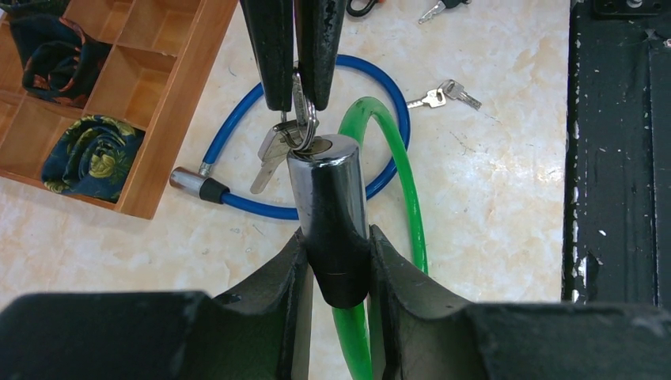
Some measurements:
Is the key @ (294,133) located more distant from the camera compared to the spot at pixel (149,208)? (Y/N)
N
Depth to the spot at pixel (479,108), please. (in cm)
I'd say 34.6 centimetres.
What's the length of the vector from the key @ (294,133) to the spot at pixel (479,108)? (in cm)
About 30.2 centimetres, straight-line.
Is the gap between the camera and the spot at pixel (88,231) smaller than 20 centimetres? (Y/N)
N
